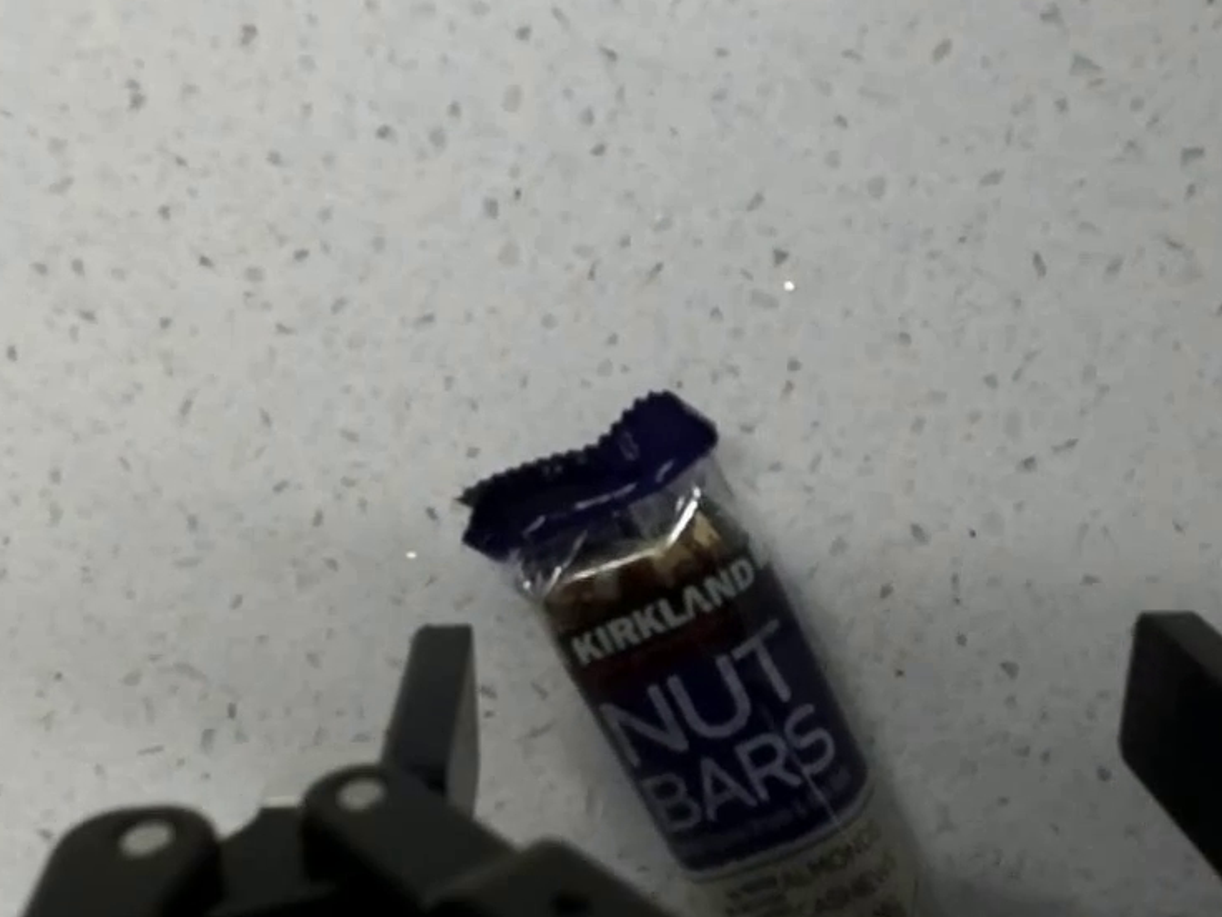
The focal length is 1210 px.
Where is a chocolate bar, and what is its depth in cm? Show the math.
Location: (608, 524)
Endpoints: (609, 744), (807, 642)
Size in the image = sqrt((807 - 609)**2 + (744 - 642)**2) = 223 px
True size ~ 3.5 cm
Depth = focal length * true size / size in the image = 1210 * 3.5 / 223 = 19.0 cm
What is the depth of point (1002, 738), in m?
0.203
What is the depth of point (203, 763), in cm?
21.4
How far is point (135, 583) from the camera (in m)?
0.208
